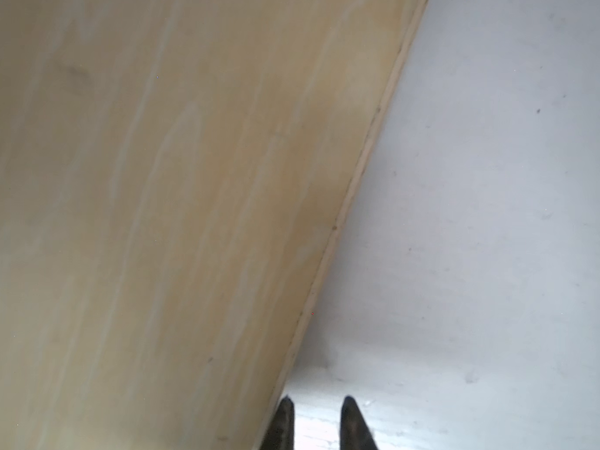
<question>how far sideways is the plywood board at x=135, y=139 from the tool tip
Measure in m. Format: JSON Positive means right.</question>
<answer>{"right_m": -0.055}</answer>
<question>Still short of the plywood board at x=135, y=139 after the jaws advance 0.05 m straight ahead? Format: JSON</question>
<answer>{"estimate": false}</answer>
